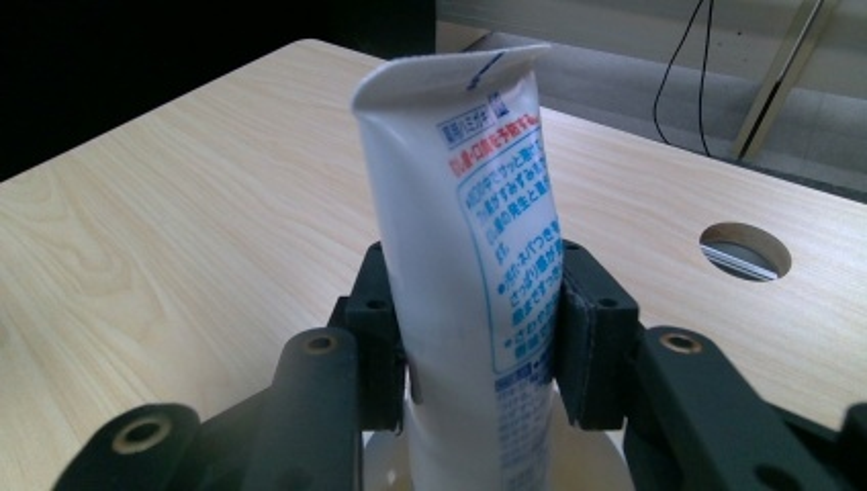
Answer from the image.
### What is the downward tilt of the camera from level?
~47°

